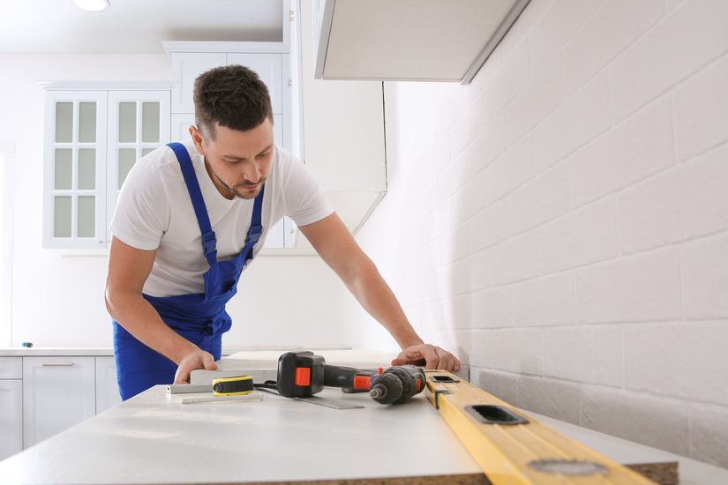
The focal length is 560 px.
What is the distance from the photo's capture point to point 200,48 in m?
3.70

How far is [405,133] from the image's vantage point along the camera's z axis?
6.73ft

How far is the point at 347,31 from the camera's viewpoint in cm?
117

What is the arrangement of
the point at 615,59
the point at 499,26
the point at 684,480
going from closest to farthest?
the point at 684,480
the point at 615,59
the point at 499,26

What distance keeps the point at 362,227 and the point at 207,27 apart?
195 centimetres

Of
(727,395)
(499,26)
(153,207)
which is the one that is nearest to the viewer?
(727,395)

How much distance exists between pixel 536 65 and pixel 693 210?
494 mm

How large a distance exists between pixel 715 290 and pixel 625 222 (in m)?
0.18

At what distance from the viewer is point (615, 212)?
2.62 ft

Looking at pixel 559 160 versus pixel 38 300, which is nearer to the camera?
pixel 559 160

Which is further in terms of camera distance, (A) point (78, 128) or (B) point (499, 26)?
(A) point (78, 128)

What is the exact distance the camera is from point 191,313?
5.79 ft

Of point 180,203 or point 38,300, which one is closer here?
point 180,203

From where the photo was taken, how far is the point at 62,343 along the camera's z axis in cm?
380

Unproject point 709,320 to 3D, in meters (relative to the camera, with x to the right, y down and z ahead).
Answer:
(0.38, 0.09, 0.63)

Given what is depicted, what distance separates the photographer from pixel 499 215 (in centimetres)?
123

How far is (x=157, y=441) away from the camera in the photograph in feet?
1.96

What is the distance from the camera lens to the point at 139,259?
1.48 metres

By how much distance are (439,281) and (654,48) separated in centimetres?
105

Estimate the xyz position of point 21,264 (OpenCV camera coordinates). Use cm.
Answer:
(-240, 15, 387)

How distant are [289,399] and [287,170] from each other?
83cm

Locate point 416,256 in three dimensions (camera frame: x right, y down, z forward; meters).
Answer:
(0.18, 0.05, 1.97)

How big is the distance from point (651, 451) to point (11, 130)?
4534mm
